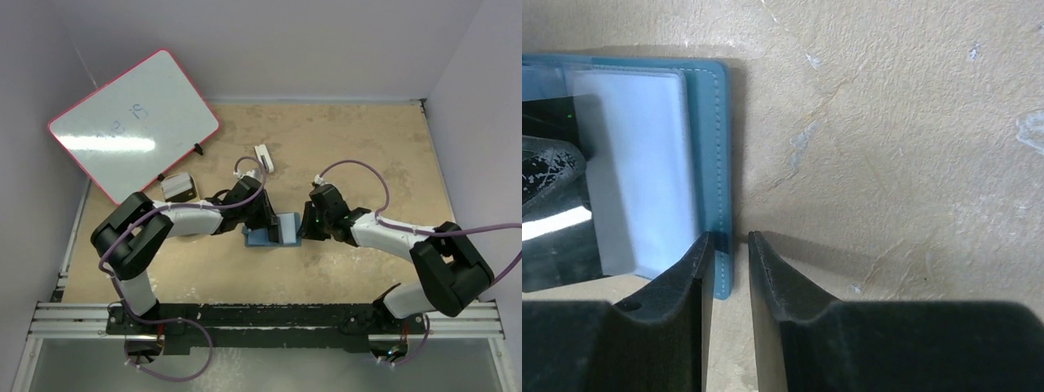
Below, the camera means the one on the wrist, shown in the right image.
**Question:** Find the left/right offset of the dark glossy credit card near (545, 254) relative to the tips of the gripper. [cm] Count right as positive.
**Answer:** -8.6

